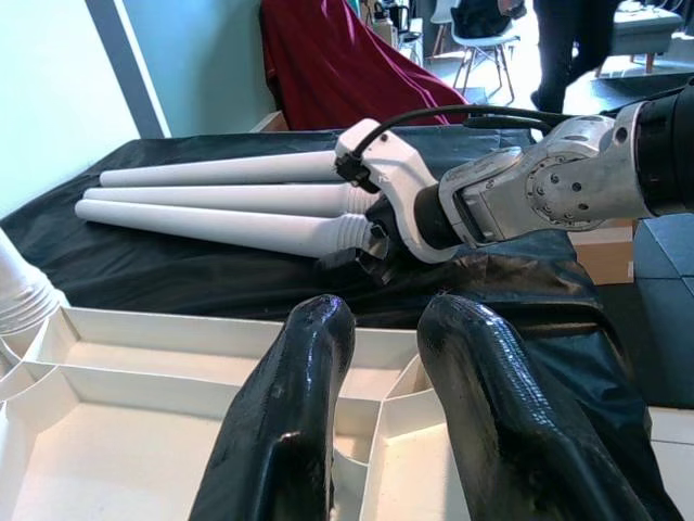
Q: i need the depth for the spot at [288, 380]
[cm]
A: Depth: 6.8cm.
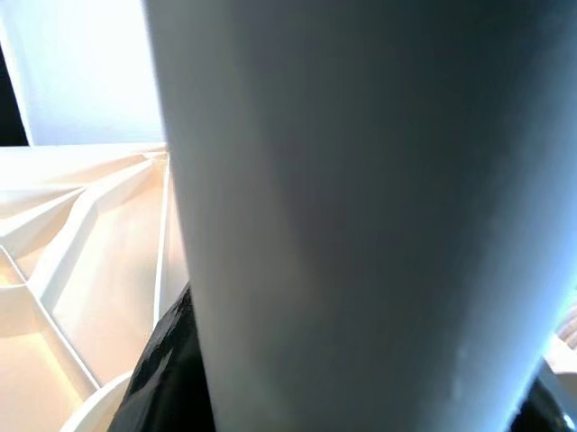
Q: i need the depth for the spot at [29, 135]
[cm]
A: Depth: 44.4cm.
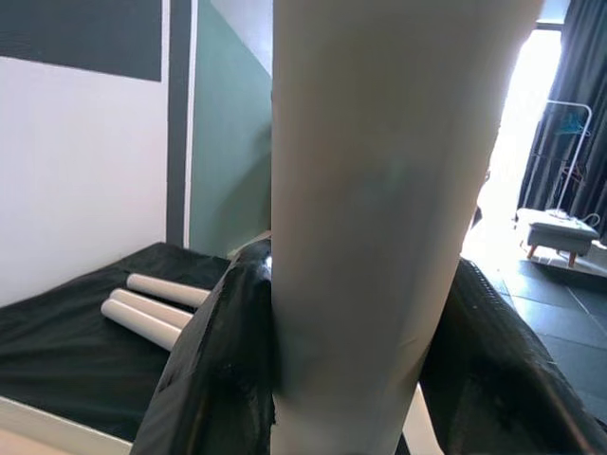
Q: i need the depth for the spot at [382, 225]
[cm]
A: Depth: 5.4cm.
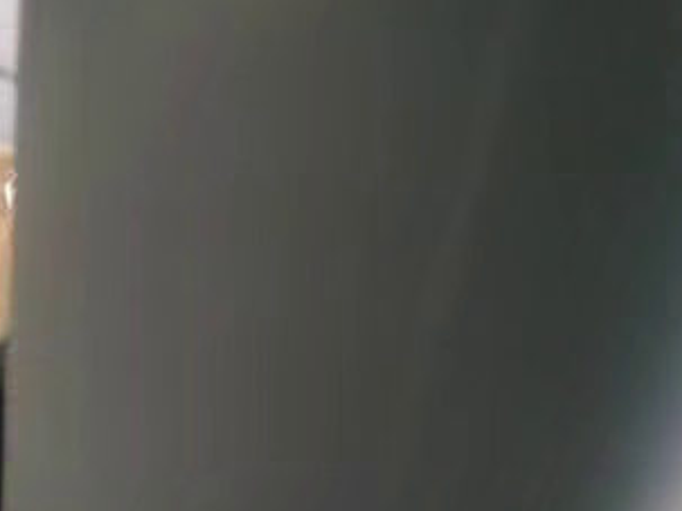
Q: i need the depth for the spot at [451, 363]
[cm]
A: Depth: 5.5cm.
